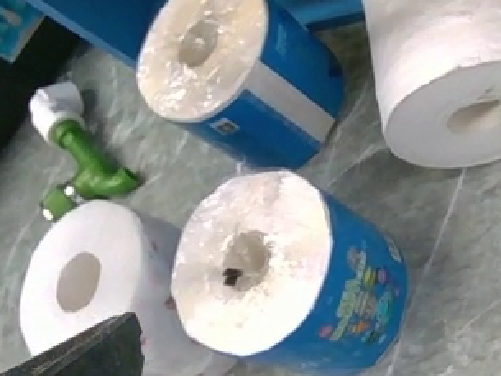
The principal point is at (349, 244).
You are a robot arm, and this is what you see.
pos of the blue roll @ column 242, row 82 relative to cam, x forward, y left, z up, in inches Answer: (17.4, 2.6, 4.0)
